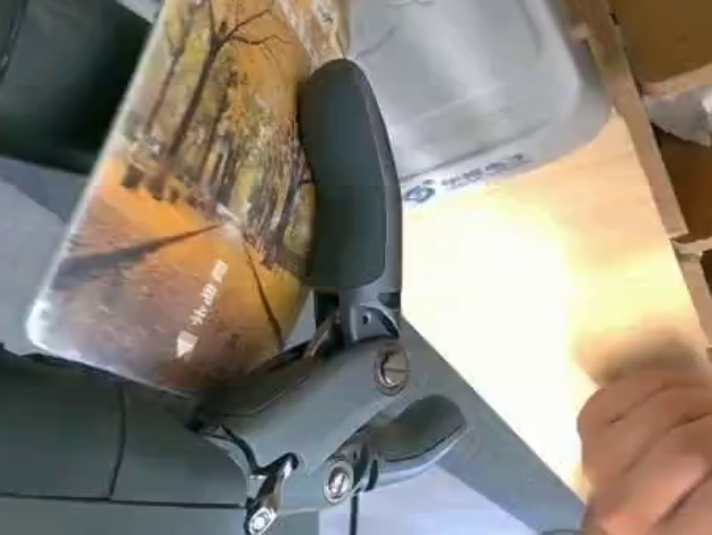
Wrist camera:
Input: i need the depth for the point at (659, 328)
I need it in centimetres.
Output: 30.6 cm
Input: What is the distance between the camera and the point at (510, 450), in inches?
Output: 103.8 in
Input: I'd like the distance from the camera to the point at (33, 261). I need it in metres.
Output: 1.619 m
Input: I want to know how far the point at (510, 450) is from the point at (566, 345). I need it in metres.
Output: 2.457 m
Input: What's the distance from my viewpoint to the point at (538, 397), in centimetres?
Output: 36.8 cm
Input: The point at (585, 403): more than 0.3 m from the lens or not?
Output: Yes
